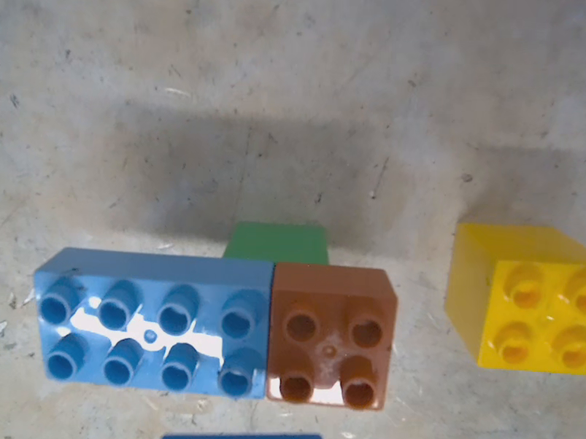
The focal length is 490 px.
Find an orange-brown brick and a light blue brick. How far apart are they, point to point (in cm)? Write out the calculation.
Orange-brown brick: pixel (331, 305), depth ≈ 12.8 cm
Light blue brick: pixel (161, 323), depth ≈ 13.0 cm
Difference across the image ≈ 4.5 cm
Depth difference = 13.0 - 12.8 = 0.2 cm
Total distance = √(difference across the image² + depth difference²) = √(4.5² + 0.2²) = 4.5 cm
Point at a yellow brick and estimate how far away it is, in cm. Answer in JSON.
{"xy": [530, 284], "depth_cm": 13.6}
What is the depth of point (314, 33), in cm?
16.0
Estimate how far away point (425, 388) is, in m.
0.194
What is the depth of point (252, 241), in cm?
16.8
